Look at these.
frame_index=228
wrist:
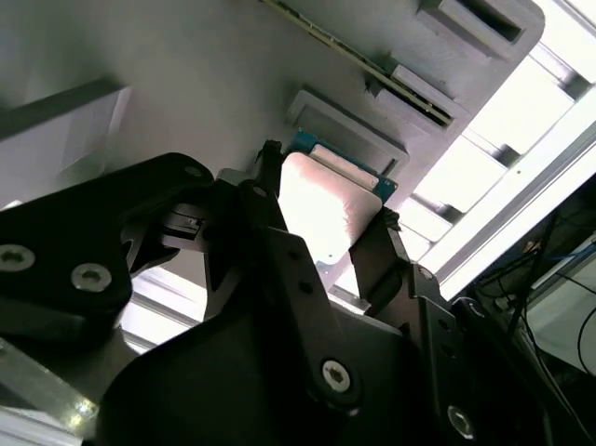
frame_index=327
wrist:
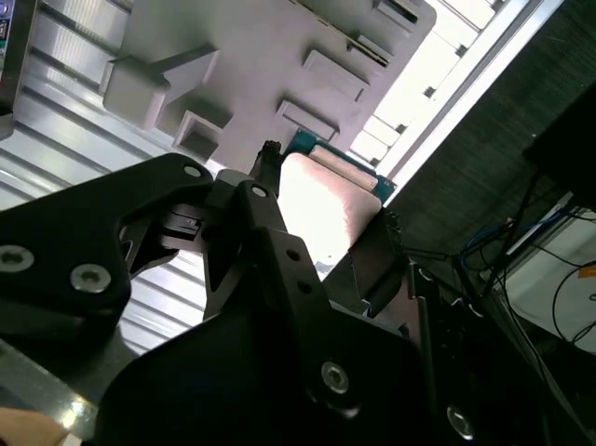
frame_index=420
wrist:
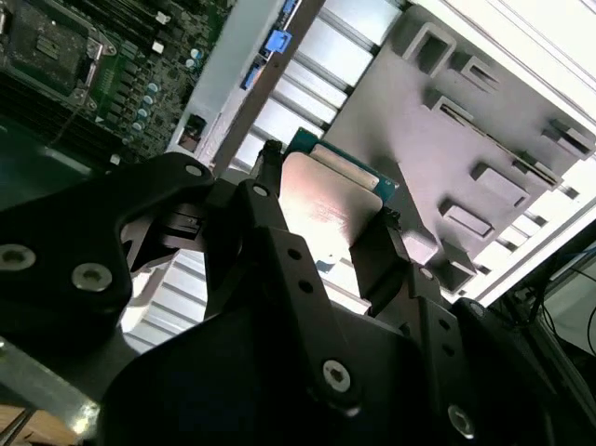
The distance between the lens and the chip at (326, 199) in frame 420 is 14 cm.
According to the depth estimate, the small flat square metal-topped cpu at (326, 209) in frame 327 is 14 cm from the camera.
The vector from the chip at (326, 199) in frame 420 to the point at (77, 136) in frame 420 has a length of 31 cm.
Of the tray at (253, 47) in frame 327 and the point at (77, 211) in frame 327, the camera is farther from the tray at (253, 47) in frame 327.
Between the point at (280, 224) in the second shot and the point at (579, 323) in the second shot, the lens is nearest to the point at (280, 224) in the second shot.
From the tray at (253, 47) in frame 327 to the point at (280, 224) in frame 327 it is 26 cm.
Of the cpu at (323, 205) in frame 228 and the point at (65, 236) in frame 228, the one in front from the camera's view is the point at (65, 236) in frame 228.
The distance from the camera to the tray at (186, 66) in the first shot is 16 cm.
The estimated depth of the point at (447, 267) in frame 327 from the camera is 133 cm.
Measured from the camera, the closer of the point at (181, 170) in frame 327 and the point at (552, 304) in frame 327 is the point at (181, 170) in frame 327.
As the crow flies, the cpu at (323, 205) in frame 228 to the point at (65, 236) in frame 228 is 9 cm.
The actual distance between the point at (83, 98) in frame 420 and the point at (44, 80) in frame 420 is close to 4 cm.
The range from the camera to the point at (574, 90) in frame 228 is 17 cm.
